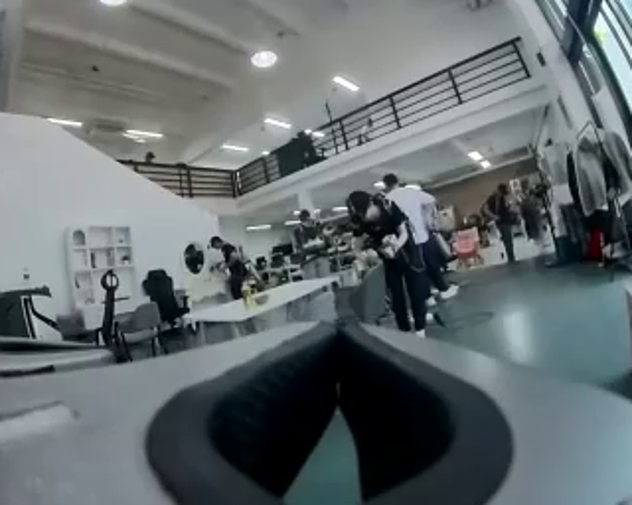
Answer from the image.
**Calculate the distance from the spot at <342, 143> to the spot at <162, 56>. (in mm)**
Around 4702 mm, point to point.

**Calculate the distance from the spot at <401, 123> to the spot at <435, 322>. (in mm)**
Around 4217 mm, point to point.

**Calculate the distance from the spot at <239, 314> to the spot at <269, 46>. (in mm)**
Around 6776 mm, point to point.

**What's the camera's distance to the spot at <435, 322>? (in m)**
Roughly 2.952 m from the viewpoint.

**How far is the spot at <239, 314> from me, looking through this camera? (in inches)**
I'd say 74.6 in.

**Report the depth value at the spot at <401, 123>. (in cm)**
I'd estimate 545.9 cm.

